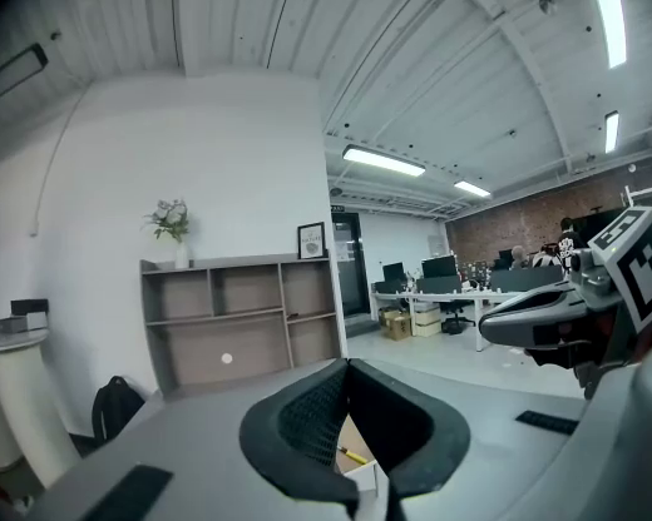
Now determine: the potted plant or pixel (349, 174), which is farther from the camera?
=> pixel (349, 174)
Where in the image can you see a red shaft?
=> no red shaft in this image
